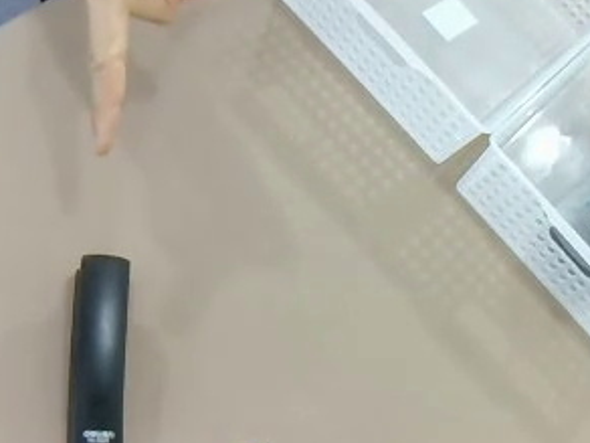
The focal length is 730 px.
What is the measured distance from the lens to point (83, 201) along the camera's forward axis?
0.464 m

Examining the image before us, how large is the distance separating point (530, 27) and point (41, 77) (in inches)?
17.87

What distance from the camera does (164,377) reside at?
1.434ft

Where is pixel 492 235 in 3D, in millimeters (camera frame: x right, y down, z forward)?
(153, 11, 558)

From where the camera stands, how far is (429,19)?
2.065ft

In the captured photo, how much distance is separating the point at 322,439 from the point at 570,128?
14.74 inches

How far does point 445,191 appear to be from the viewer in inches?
22.04

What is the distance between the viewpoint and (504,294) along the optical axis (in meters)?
0.540

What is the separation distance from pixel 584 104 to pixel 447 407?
341mm

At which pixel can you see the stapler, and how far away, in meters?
[97,363], 0.379 meters

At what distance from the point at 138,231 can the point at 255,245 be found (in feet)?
0.260

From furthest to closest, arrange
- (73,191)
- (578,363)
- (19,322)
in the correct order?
1. (578,363)
2. (73,191)
3. (19,322)

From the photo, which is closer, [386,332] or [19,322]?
[19,322]

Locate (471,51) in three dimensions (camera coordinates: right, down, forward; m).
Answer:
(0.156, -0.153, 0.632)

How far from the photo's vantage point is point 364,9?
51.4 cm

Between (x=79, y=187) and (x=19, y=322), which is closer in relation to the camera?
(x=19, y=322)

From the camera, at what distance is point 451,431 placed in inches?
18.90

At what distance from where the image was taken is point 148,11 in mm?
420
